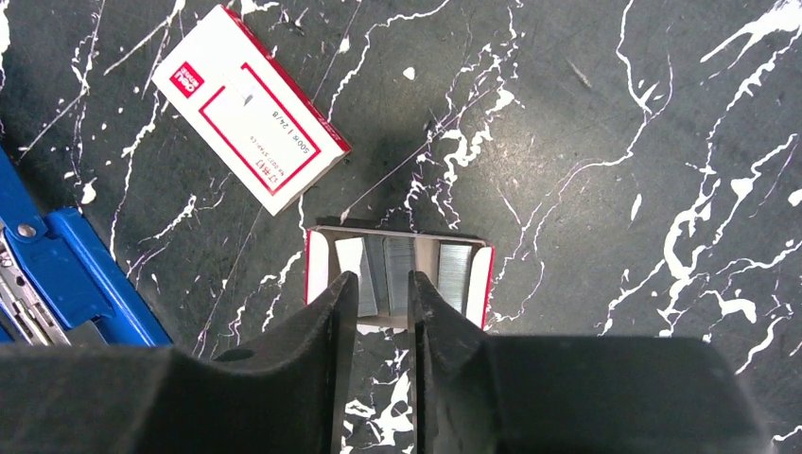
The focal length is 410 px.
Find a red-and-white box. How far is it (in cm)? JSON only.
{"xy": [221, 78], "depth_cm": 15.0}
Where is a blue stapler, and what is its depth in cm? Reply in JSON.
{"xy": [65, 286], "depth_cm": 16.3}
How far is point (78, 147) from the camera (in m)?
0.171
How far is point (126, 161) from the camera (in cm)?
17.1
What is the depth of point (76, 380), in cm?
3.2
